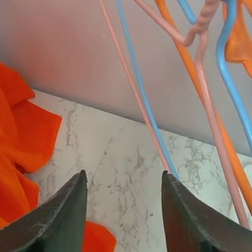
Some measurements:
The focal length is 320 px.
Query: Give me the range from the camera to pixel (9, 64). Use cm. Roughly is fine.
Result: 66 cm
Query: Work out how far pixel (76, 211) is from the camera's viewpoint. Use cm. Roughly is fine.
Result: 11 cm
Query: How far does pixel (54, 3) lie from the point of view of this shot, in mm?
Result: 494 mm
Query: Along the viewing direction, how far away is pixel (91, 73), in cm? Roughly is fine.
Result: 60 cm
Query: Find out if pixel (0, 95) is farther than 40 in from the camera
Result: nope
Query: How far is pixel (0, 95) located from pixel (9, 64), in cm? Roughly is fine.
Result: 16 cm
